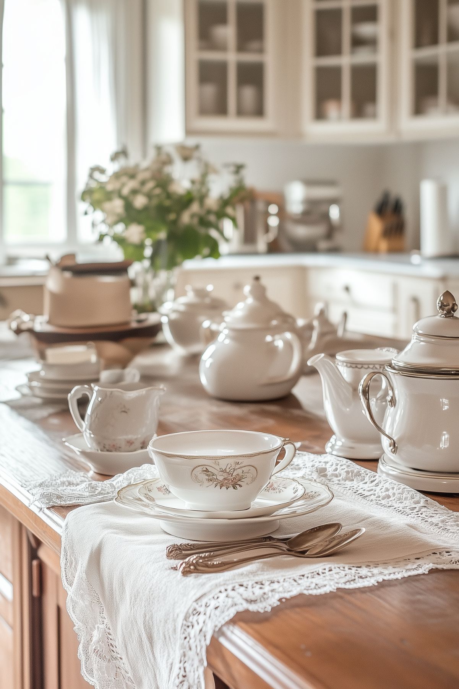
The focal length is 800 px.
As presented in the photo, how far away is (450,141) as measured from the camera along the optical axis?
4.23 meters

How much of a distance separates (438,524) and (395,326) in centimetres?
284

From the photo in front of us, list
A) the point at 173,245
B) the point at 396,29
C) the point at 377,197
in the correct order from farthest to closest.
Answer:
1. the point at 377,197
2. the point at 396,29
3. the point at 173,245

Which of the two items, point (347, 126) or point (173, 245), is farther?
point (347, 126)

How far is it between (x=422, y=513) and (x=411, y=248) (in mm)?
3905

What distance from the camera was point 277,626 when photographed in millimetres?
559

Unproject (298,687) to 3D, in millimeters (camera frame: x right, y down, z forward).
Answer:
(42, 211, 493)

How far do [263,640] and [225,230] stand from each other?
12.6ft

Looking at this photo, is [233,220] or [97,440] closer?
[97,440]

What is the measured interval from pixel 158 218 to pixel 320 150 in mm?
2972

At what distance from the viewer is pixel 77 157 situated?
4.19 meters

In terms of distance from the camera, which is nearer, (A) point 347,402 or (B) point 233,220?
(A) point 347,402

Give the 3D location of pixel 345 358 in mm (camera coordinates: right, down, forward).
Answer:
(147, 18, 1017)

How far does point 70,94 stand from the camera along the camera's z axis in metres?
4.13

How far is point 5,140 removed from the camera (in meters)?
4.06

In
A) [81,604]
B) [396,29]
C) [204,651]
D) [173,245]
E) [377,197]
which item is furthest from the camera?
[377,197]

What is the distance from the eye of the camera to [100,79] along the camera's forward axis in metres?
4.12

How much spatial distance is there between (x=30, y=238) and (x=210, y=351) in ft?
10.2

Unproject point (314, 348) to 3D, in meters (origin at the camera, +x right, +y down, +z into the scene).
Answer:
(0.17, 0.01, 1.56)

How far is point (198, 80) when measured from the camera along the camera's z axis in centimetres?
396

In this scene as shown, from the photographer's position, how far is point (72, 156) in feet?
13.8

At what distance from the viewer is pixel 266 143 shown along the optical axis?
4.47 m

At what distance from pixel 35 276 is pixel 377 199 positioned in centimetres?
223
